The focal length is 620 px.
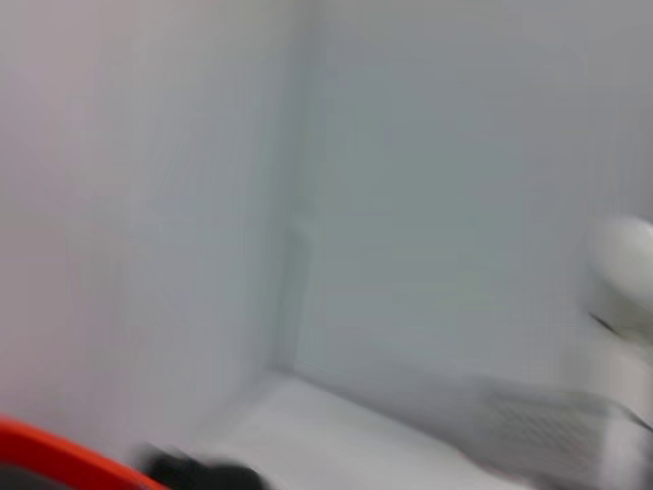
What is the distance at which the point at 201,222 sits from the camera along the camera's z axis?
535 millimetres

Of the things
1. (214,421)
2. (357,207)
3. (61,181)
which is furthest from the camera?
(357,207)

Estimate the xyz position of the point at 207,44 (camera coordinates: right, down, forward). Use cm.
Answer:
(-8.6, -15.7, 48.1)

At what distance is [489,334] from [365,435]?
204 mm

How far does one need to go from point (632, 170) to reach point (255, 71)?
0.436 meters

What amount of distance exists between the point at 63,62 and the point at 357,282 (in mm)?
529

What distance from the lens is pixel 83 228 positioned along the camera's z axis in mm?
417

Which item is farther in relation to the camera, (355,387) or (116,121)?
(355,387)

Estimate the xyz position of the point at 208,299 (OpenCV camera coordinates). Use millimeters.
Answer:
(-103, 48, 580)

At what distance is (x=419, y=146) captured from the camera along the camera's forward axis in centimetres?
75.6

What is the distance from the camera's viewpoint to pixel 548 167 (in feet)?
2.368

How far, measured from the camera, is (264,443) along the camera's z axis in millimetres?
736

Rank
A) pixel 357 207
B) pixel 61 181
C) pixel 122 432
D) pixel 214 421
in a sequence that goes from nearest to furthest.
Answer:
1. pixel 61 181
2. pixel 122 432
3. pixel 214 421
4. pixel 357 207

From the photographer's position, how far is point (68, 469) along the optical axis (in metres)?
0.379

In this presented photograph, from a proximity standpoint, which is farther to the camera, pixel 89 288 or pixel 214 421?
pixel 214 421

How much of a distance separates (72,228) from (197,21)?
0.178 metres

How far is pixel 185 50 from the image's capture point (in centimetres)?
45.9

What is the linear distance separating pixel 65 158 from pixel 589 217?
1.892 feet

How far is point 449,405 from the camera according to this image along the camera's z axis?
0.839m

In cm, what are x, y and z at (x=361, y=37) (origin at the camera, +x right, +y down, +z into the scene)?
(4.9, -24.7, 73.0)

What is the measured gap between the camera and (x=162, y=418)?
56.0 cm

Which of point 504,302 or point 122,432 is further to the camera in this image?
point 504,302

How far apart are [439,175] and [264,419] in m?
0.371
